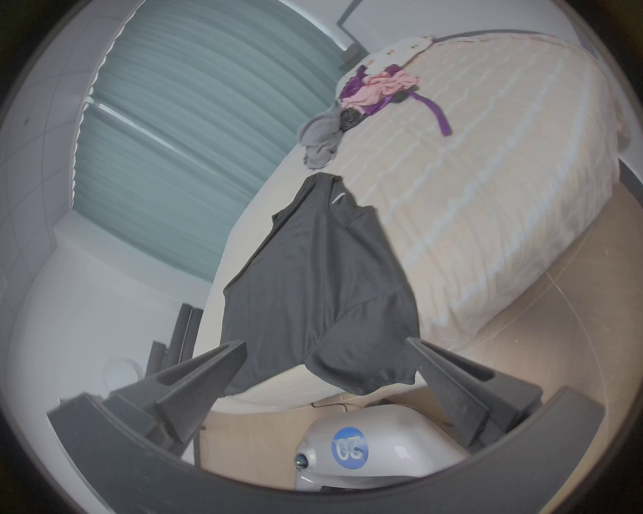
camera-to-spot at (224,146) distance: 1.33 metres
the spot at (178,283) camera range: 2.03 metres
depth reading for the spot at (456,120): 0.20 metres
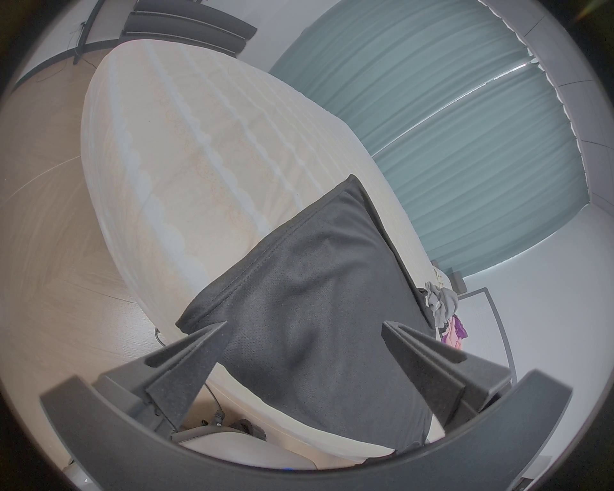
camera-to-spot at (432,145) distance: 1.12 metres
the spot at (247,268) camera range: 0.12 metres
depth reading for the spot at (441,257): 1.54 metres
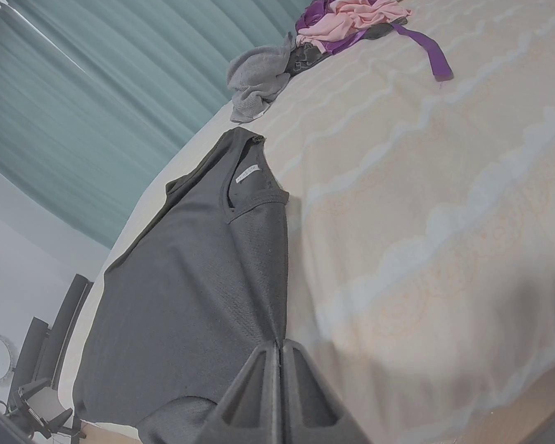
camera-to-spot at (239,280) distance: 0.15 metres
the spot at (290,36) camera range: 0.47 metres
depth reading for the spot at (363,80): 0.22 metres
